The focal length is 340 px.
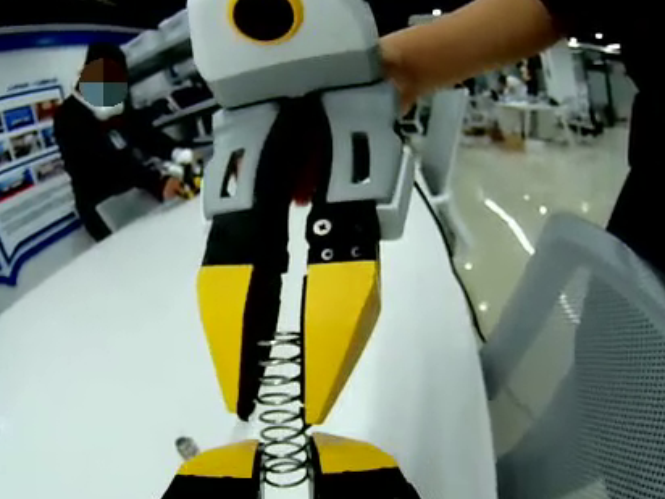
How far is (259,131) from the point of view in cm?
13.7

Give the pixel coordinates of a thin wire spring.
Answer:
[286, 398]

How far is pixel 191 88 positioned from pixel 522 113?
4.042 metres

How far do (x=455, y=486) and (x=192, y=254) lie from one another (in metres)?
0.708

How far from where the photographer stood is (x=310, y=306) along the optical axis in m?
0.096

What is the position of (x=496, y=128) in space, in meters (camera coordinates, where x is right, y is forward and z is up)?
(2.430, 4.371, 1.768)

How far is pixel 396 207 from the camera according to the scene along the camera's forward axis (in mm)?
110

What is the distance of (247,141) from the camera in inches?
5.34

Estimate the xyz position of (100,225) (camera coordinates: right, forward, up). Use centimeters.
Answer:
(-100.6, 125.5, 12.8)

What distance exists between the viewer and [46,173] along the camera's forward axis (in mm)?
1749

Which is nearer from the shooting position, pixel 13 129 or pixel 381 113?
pixel 381 113

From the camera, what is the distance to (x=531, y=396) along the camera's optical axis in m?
0.251

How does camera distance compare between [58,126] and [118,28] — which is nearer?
[58,126]

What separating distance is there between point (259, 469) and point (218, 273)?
0.204ft

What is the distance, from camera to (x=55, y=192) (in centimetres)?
183.6

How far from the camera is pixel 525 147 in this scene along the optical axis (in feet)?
13.637

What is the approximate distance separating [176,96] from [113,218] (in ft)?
4.145

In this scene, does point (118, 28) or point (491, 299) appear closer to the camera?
point (491, 299)
